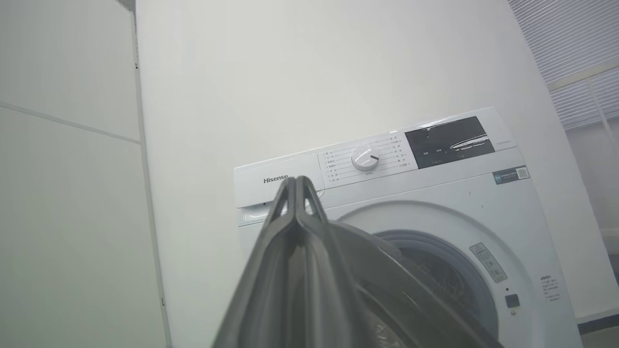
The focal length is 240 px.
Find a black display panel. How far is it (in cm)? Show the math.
Location: (450, 142)
Endpoints: (411, 151), (486, 133)
Size in the image = √((486 − 411)² + (151 − 133)²) = 77 px
True size ≈ 15.9 cm
Depth = focal length × true size / size in the image = 240 × 15.9 / 77 = 49.6 cm
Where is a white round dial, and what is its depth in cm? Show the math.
Location: (363, 158)
Endpoints: (353, 154), (378, 161)
Size in the image = √((378 − 353)² + (161 − 154)²) = 26 px
True size ≈ 5.4 cm
Depth = focal length × true size / size in the image = 240 × 5.4 / 26 = 49.8 cm
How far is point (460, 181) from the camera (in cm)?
46.3
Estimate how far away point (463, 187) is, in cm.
46.0
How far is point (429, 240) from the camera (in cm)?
46.7
